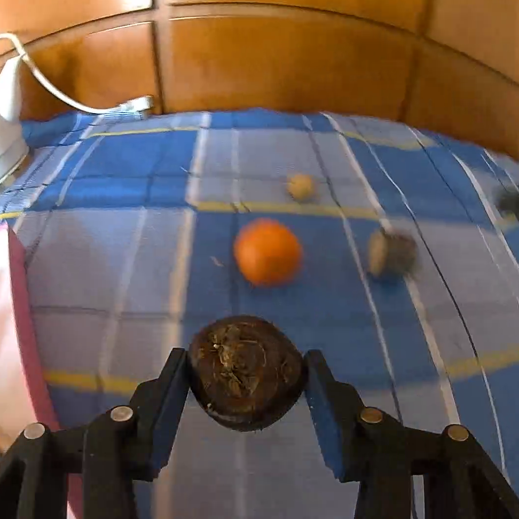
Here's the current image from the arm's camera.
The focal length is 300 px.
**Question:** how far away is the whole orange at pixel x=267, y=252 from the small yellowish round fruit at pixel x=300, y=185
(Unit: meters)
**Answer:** They're about 0.101 meters apart.

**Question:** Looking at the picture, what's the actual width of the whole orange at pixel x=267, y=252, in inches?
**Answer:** About 1.6 inches across.

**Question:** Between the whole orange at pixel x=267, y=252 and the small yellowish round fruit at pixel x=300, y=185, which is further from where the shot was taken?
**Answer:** The small yellowish round fruit is further away.

